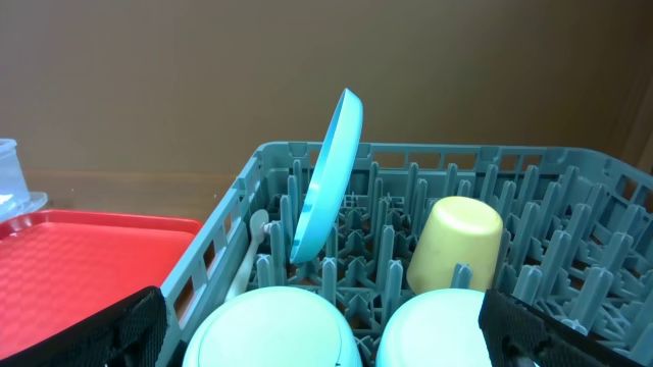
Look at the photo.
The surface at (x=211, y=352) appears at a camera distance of 18.3 cm.
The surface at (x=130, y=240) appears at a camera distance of 44.0 cm.
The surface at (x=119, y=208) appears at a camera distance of 52.1 cm.
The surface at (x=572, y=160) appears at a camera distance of 48.3 cm.
